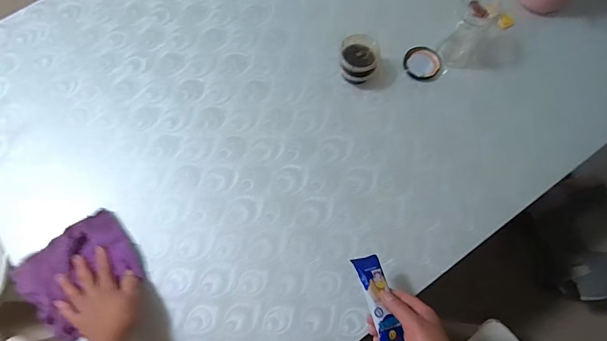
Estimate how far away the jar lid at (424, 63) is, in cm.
66.1
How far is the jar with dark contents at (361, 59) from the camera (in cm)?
63.3
